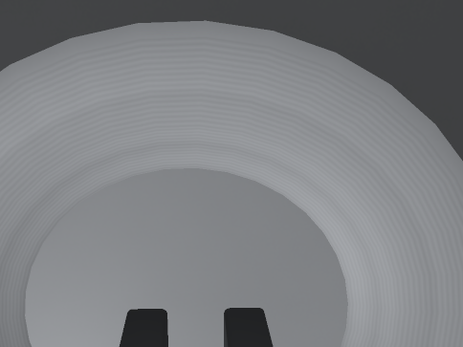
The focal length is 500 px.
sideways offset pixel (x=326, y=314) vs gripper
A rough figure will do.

Close to 4 centimeters right.

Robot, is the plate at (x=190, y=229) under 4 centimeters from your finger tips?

Yes.

